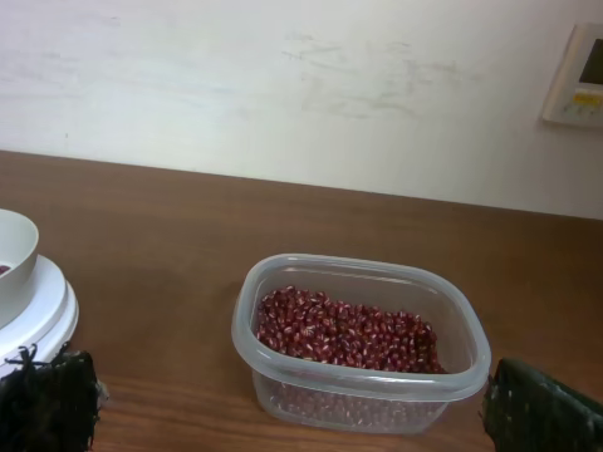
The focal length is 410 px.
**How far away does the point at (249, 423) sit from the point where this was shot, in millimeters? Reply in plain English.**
From the lens, the point at (249, 423) is about 271 mm away.

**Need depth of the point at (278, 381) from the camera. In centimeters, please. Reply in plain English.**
The distance from the camera to the point at (278, 381) is 22.5 cm.

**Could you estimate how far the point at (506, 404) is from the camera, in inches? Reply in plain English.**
The point at (506, 404) is at a depth of 3.5 in.

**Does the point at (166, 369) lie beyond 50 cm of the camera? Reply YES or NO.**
NO.

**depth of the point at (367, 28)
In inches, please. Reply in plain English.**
Seen from the camera, the point at (367, 28) lies at a depth of 20.6 in.

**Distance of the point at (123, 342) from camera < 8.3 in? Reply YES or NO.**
NO.

